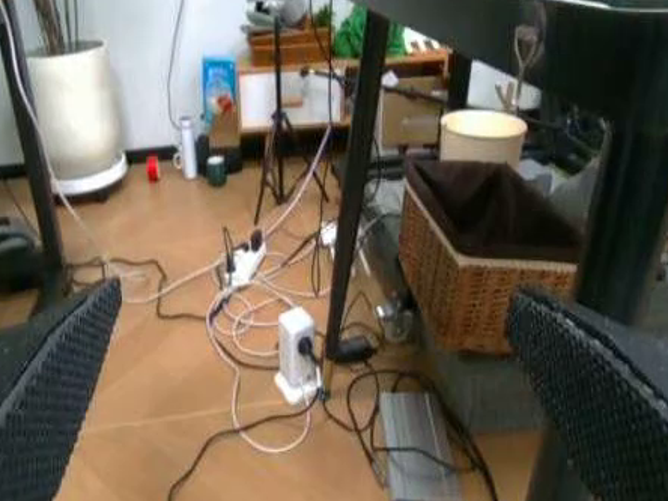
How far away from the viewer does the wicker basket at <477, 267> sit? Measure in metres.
1.06
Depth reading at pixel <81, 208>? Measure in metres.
2.08
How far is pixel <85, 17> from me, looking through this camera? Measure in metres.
2.25
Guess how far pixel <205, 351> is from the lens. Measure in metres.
1.36
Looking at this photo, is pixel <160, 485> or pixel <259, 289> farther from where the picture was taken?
pixel <259, 289>
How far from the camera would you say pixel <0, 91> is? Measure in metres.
2.23
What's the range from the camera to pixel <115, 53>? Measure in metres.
2.32
